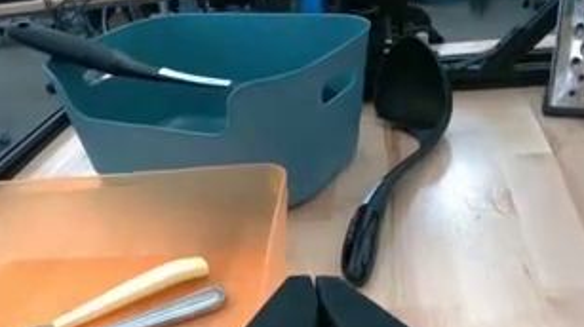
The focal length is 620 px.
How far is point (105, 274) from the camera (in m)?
0.467
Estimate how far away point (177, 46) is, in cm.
65.3
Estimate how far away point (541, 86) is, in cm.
69.1
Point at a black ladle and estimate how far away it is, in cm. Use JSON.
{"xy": [413, 97], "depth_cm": 63.3}
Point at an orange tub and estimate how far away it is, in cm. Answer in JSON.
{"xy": [29, 244], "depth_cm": 48.8}
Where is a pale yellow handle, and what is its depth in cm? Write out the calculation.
Pixel: (189, 269)
Endpoints: (52, 323), (206, 261)
Apparent size = √((206 - 52)² + (323 - 261)²) = 166 px
Physical size ≈ 11.1 cm
Depth = focal length · physical size / apparent size = 620 · 11.1 / 166 = 41.5 cm
